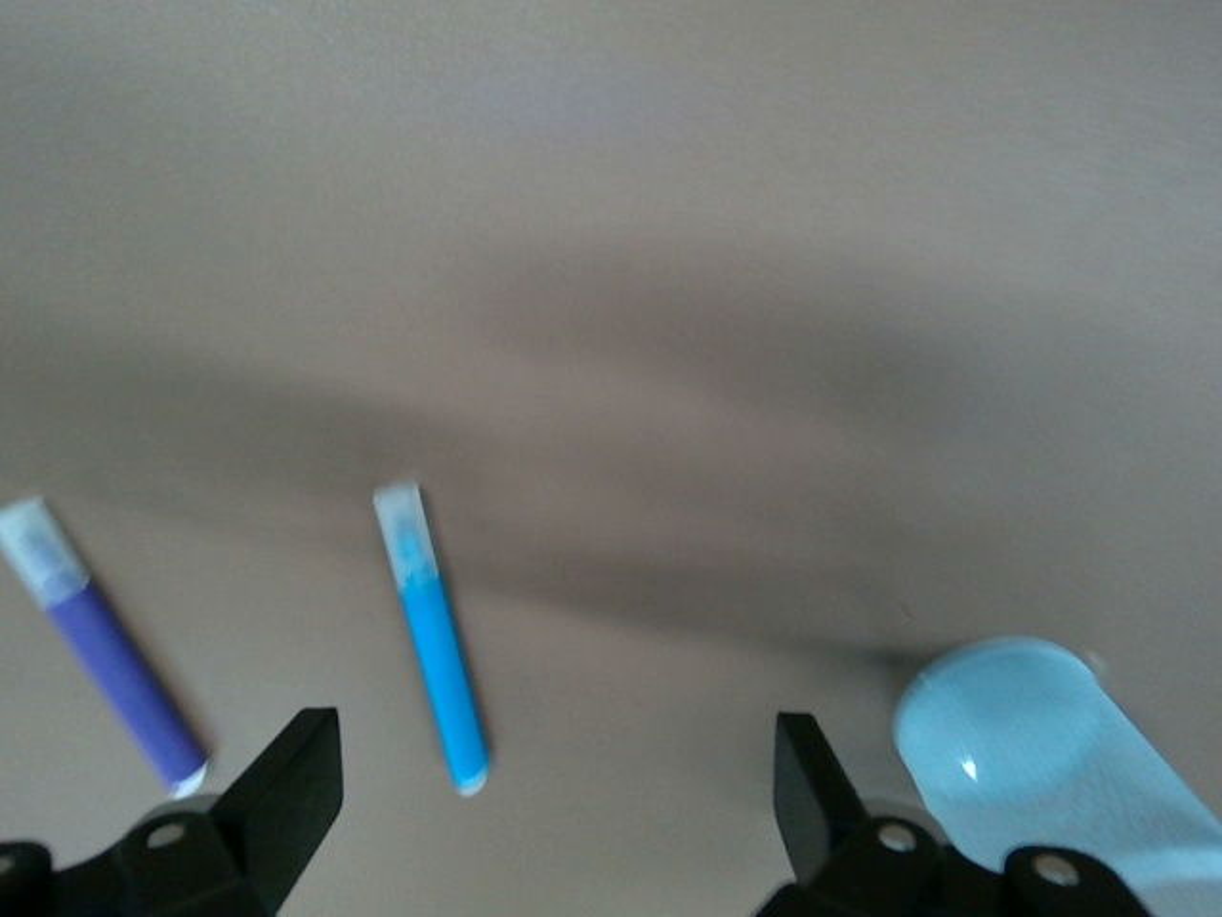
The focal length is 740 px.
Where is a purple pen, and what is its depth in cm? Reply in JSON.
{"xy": [44, 562], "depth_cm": 25.7}
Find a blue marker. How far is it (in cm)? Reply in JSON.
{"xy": [396, 505], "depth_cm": 25.3}
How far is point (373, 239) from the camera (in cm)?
22.0
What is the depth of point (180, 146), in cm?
21.0
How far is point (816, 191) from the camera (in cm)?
21.6
